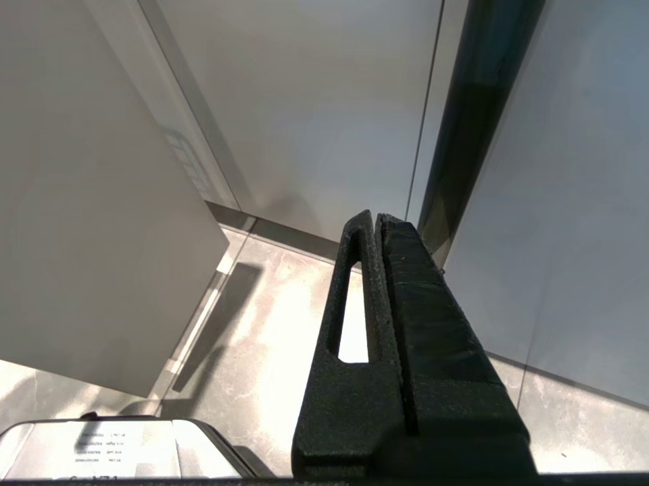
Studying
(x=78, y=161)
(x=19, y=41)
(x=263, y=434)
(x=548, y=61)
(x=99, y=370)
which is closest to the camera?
(x=548, y=61)

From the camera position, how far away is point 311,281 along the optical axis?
0.877 metres

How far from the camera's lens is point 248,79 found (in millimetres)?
503

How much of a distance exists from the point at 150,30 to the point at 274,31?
16.0 centimetres

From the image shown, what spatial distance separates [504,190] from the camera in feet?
1.278

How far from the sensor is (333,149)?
0.561m

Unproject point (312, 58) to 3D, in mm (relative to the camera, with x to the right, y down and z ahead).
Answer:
(-12, -186, 438)

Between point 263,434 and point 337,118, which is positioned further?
point 263,434

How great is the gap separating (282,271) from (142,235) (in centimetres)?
35.4

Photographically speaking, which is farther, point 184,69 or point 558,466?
point 558,466

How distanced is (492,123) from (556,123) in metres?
0.050

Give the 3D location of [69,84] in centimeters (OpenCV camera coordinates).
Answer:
(-23.4, -14.6, 40.8)

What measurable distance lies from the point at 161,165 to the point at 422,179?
1.110 feet

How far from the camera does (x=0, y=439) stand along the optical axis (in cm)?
54.8

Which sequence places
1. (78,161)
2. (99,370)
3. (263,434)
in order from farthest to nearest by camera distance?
1. (263,434)
2. (99,370)
3. (78,161)

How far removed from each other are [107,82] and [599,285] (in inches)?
21.81

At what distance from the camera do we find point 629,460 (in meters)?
0.696

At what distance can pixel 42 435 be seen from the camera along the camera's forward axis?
0.547 meters

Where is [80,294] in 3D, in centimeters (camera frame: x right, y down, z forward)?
(-27.9, 6.0, 50.8)

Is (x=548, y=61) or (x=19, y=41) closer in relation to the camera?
(x=548, y=61)

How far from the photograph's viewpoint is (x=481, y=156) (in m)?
0.375

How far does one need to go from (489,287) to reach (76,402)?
0.745 meters

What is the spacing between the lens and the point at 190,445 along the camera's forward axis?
53.8 centimetres
